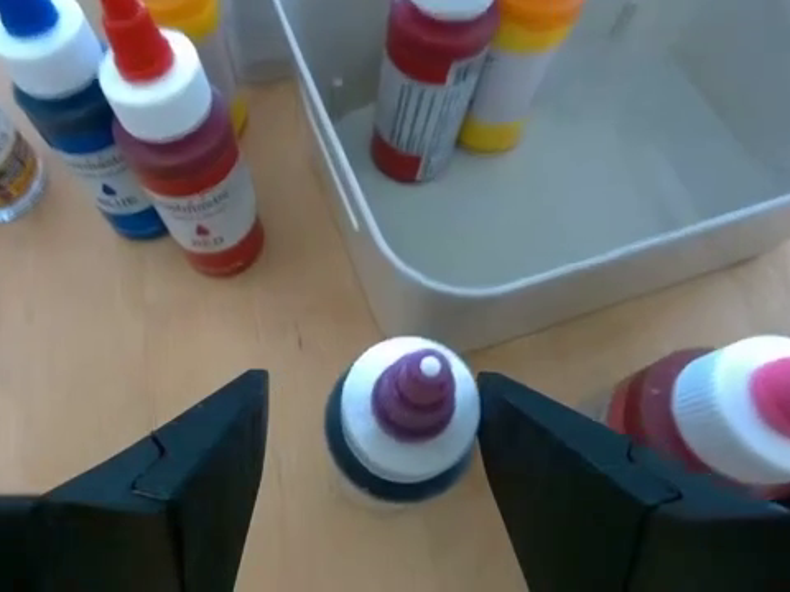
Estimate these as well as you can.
<question>right or left: the red bottle at pixel x=438, y=38 position relative to gripper in the photo?</question>
<answer>right</answer>
<question>When the red bottle at pixel x=438, y=38 is the comparison point, does the purple cap at pixel x=412, y=397 sit closer to the camera or farther from it?</question>
<answer>closer</answer>
<question>With respect to the camera, is the purple cap at pixel x=412, y=397 moved farther or closer when it's brought to the blue bottle at pixel x=43, y=40?</question>
<answer>farther</answer>
<question>Does the gripper's pointing line pass within 49 millimeters of the blue bottle at pixel x=43, y=40? Answer yes or no.</question>
<answer>No</answer>
<question>The red bottle at pixel x=438, y=38 remains still. In the picture, must the purple cap at pixel x=412, y=397 travel down or up to get to it?</question>
<answer>up</answer>
<question>Tell me whether the blue bottle at pixel x=43, y=40 is left or right of the purple cap at pixel x=412, y=397 in the image.</question>
<answer>left</answer>
